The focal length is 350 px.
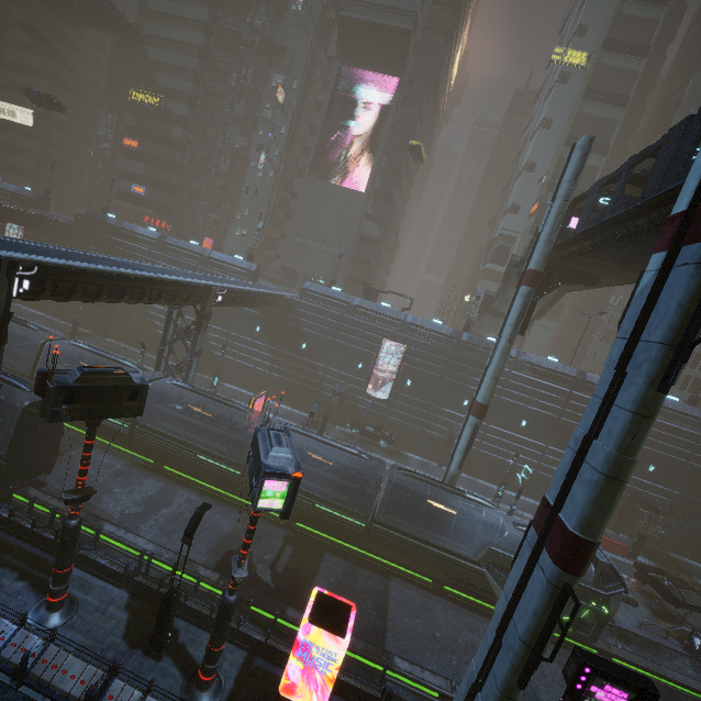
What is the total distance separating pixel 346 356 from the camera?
126 feet

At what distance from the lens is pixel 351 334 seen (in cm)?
3784

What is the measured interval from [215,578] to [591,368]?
58329mm

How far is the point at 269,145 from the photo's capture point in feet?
164

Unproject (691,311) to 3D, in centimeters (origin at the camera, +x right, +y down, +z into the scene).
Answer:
(809, -92, 835)

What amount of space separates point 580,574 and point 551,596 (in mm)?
1030

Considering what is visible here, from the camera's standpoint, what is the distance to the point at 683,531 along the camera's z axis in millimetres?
33991

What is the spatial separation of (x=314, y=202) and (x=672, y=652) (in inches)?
2082

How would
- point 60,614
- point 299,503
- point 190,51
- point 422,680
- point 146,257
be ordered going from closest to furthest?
point 60,614 < point 422,680 < point 299,503 < point 146,257 < point 190,51

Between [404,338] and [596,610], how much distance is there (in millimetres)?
24614

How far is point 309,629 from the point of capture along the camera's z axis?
1586cm

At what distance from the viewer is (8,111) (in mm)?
54902

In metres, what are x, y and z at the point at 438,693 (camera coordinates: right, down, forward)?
(3.84, 14.97, 15.33)

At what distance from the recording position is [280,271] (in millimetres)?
53525

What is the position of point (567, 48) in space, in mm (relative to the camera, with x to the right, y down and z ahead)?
(30647, -42641, 49749)

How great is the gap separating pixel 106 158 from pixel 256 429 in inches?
2438

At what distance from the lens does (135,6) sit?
1952 inches

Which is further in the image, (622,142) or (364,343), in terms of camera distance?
(622,142)

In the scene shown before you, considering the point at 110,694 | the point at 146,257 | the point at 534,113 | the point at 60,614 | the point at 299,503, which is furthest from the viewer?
the point at 534,113

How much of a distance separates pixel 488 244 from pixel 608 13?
104 feet

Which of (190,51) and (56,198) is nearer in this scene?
(190,51)

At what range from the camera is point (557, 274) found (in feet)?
73.3

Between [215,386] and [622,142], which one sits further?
[622,142]
